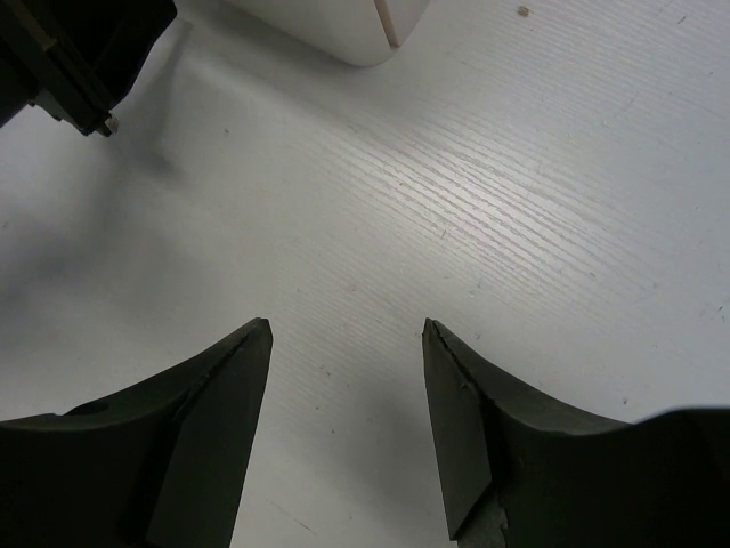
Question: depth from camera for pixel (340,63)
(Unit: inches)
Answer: approximately 10.5 inches

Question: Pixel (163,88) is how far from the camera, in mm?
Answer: approximately 293 millimetres

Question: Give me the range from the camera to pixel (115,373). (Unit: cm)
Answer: approximately 30.4 centimetres

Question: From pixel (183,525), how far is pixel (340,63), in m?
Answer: approximately 0.255 metres

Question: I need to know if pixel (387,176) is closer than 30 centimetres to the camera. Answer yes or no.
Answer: yes

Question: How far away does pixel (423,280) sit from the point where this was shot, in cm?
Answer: approximately 25.6 centimetres

